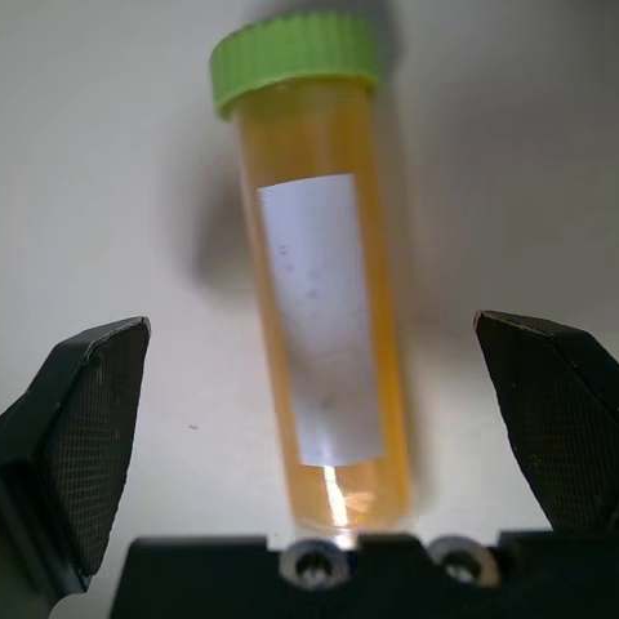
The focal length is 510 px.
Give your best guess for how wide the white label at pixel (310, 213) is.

1.7 cm

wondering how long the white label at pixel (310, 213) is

5.8 cm

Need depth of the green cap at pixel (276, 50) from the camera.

9.0 cm

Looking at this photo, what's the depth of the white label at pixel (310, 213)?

9.6 cm

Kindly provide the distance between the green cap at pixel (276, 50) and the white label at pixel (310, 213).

2.9 cm

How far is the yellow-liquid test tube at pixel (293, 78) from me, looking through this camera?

9.2 cm

